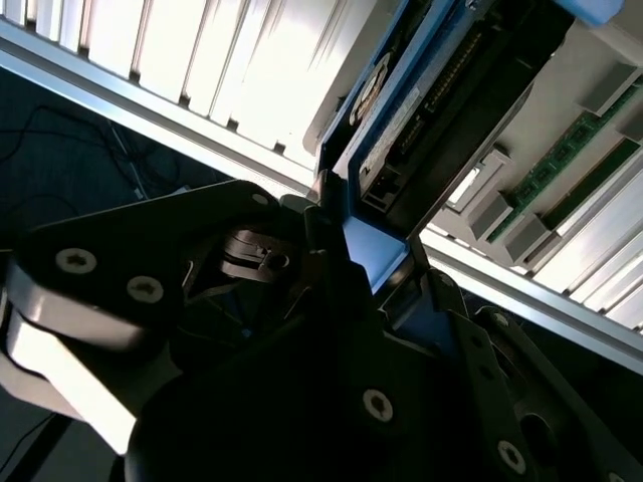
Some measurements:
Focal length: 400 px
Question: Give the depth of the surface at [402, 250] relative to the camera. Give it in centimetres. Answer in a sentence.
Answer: It's roughly 12.8 centimetres from the lens.

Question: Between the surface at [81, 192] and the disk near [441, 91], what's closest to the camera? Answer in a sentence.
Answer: The disk near [441, 91] is closest.

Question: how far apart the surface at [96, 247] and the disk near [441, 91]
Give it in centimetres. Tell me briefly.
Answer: Around 9.5 centimetres, point to point.

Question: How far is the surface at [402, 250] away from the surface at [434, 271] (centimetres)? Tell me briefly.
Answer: ~1.2 centimetres

